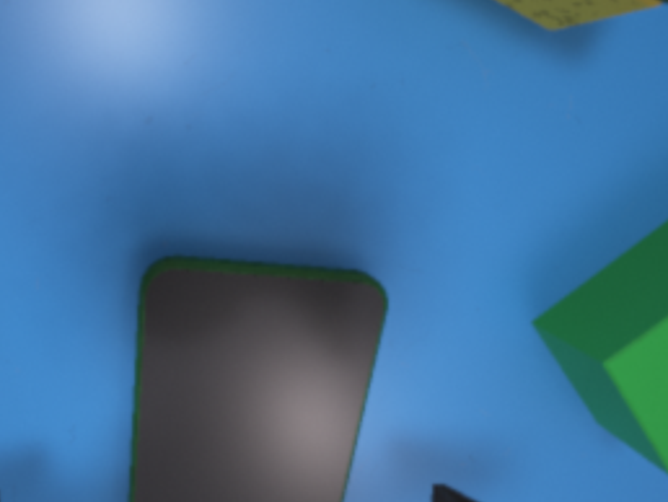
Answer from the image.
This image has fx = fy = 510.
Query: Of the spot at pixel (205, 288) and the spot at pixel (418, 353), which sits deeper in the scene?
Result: The spot at pixel (418, 353) is farther.
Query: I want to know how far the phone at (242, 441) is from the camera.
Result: Close to 0.146 meters.
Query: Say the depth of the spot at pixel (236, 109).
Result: About 0.132 meters.
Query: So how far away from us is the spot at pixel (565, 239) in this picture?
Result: Roughly 0.169 meters.
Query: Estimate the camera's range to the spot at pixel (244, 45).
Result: I'd say 0.129 meters.
